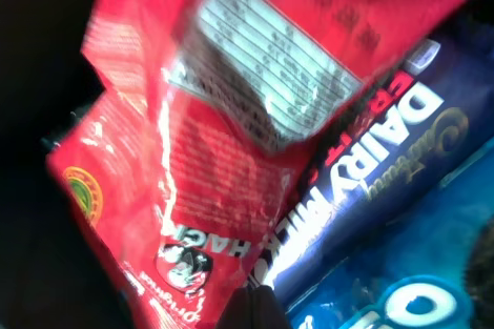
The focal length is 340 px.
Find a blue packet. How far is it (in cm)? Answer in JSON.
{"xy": [451, 99], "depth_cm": 8.8}
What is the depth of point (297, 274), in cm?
11.2
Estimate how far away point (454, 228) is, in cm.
8.8
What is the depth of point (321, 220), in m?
0.106
